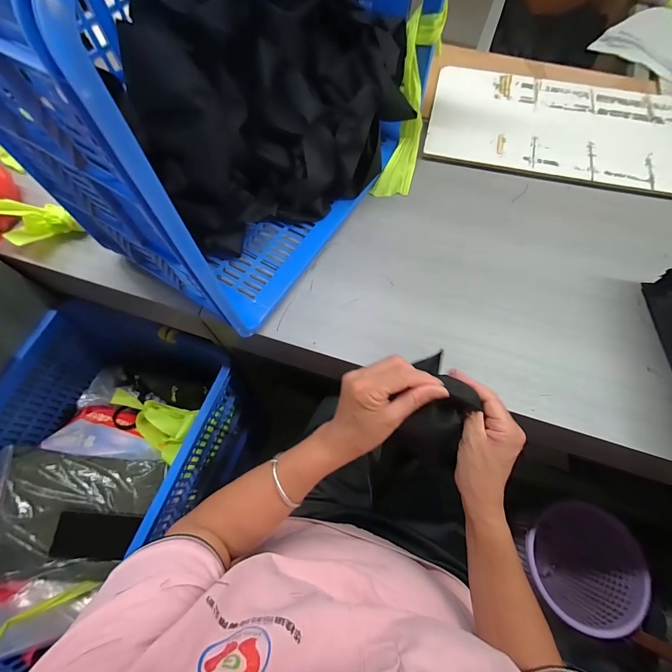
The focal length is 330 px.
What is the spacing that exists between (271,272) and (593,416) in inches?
21.77

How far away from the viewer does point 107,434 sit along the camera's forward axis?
0.731 metres

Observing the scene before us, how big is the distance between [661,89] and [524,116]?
358 mm

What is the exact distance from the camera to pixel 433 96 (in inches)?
28.42

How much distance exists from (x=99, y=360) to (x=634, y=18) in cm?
164.6

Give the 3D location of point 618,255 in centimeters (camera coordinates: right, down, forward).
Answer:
(49.1, -14.0, 56.5)

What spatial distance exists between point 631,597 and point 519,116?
1.139 m

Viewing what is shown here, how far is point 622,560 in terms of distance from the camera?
80.8cm

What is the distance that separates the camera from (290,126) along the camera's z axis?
50.9cm

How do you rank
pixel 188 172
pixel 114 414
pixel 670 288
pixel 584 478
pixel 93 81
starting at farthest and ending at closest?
1. pixel 584 478
2. pixel 114 414
3. pixel 670 288
4. pixel 188 172
5. pixel 93 81

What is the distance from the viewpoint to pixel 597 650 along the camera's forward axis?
0.991 meters

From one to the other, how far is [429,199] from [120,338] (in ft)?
2.601

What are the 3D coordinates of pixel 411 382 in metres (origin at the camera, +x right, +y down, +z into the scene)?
(0.072, 0.045, 0.313)

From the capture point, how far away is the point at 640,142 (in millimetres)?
662

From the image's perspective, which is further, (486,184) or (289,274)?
(486,184)

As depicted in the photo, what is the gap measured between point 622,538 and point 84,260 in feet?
4.365

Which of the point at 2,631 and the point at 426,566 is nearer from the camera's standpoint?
the point at 426,566

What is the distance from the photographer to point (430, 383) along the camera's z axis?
0.315 meters

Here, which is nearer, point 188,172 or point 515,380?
point 188,172

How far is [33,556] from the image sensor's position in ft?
1.965

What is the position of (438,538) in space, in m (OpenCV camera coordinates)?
(0.167, 0.332, 0.533)

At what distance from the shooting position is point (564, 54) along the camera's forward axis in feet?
3.989

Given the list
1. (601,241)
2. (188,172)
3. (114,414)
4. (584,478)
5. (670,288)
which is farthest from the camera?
(584,478)
